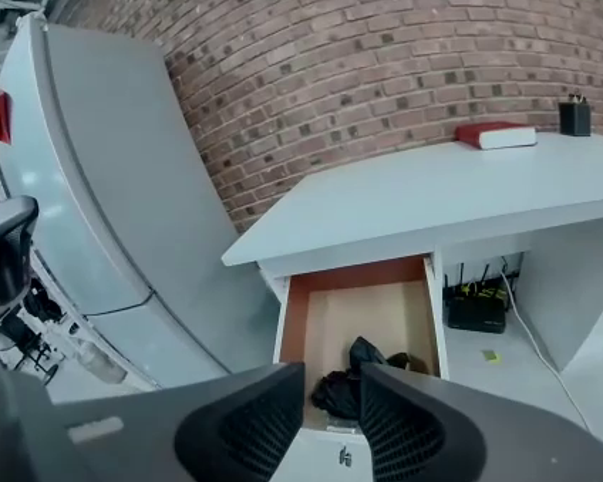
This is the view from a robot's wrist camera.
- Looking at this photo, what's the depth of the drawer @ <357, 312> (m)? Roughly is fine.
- roughly 0.45 metres
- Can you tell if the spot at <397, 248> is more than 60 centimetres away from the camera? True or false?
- false
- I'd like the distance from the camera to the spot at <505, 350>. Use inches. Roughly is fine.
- roughly 22 inches
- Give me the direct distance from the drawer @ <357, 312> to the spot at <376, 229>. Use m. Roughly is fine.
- roughly 0.25 metres
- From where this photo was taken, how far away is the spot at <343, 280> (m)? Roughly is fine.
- roughly 0.47 metres
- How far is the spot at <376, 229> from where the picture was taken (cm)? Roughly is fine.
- roughly 27 centimetres
